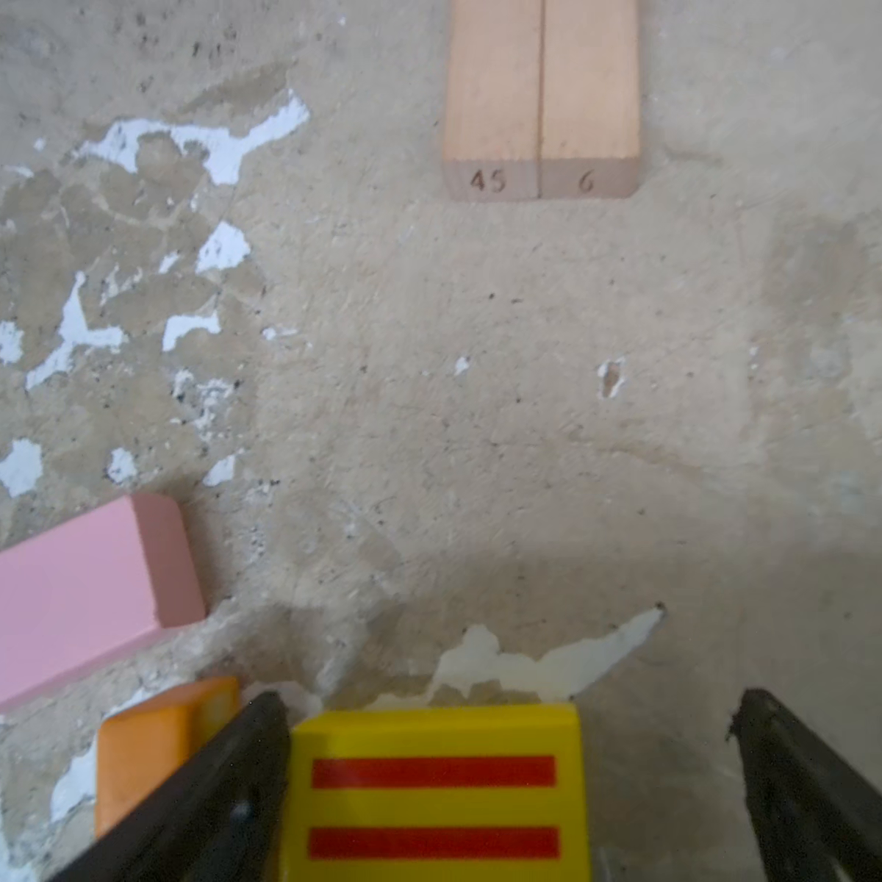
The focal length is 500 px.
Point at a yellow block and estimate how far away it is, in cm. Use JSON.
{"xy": [446, 794], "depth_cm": 8.8}
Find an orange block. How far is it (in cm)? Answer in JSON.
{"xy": [152, 736], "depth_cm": 9.2}
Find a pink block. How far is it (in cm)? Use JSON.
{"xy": [34, 617], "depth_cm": 10.5}
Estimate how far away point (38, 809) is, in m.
0.111
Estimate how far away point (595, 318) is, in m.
0.128
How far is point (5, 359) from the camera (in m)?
0.134
